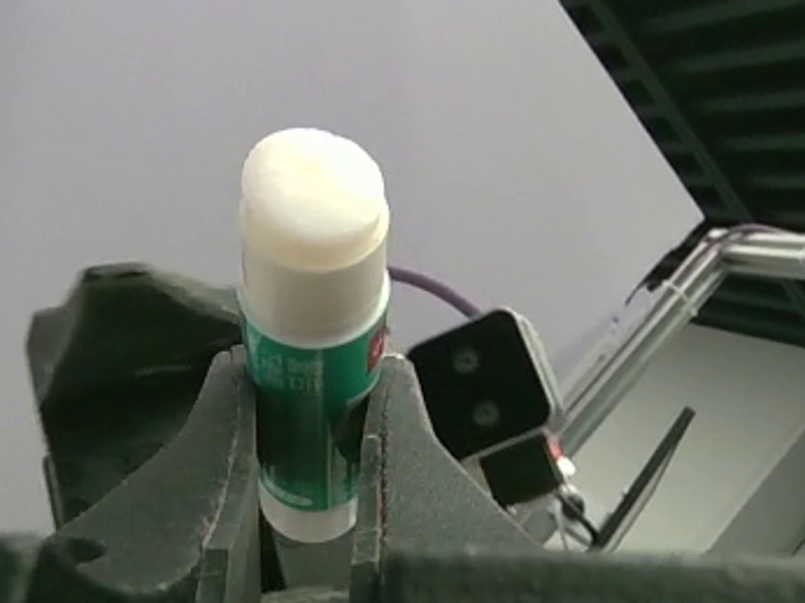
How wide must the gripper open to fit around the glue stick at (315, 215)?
about 0.018 m

